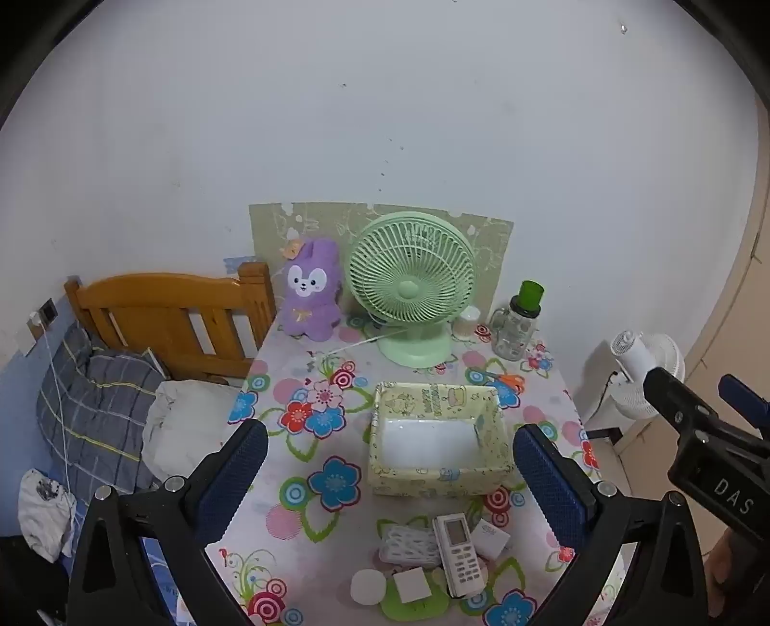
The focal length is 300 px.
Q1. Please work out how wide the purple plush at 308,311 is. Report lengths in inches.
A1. 4.4 in or so.

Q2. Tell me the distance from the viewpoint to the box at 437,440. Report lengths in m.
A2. Somewhere near 0.480 m.

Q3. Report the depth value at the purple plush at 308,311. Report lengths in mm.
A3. Maybe 622 mm.

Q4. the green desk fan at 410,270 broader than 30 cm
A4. No

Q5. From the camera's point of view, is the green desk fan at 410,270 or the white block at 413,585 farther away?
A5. The green desk fan is further.

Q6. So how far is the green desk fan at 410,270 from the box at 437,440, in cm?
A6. That's roughly 28.4 cm.

